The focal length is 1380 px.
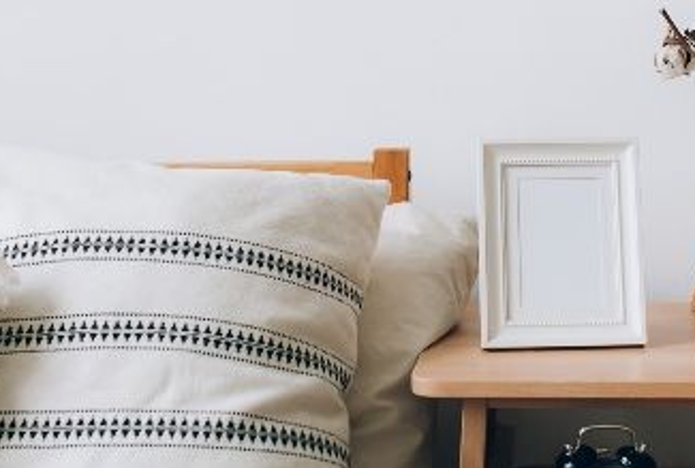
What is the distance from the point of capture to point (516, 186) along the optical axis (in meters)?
1.61

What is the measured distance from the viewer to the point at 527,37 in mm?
1887

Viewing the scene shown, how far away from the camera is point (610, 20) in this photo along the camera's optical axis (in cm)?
186

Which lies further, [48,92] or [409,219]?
[48,92]

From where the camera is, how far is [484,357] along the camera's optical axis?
1.56 meters

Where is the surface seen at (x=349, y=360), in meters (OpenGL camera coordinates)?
(0.00, -0.14, -1.50)

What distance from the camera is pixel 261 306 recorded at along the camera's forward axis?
1.42 meters

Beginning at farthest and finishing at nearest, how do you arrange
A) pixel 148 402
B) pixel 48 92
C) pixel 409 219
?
pixel 48 92 > pixel 409 219 > pixel 148 402

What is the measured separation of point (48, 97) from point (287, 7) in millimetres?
372

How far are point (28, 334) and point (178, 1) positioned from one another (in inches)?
27.1

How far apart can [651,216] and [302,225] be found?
24.5 inches

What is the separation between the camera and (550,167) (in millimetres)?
1609

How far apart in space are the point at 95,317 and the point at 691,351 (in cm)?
66

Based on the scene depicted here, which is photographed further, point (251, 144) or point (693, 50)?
point (251, 144)

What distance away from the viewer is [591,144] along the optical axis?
1.60m

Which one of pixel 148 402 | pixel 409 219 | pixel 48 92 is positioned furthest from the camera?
pixel 48 92

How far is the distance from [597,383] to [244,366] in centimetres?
36

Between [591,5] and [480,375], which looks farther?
[591,5]

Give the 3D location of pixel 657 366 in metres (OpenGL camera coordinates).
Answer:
(0.34, -0.14, -1.49)

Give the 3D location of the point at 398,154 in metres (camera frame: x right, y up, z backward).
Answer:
(0.07, 0.10, -1.78)

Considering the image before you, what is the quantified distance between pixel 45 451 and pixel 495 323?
20.2 inches

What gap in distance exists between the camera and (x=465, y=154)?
6.31 feet

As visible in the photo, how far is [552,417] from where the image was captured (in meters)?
1.95
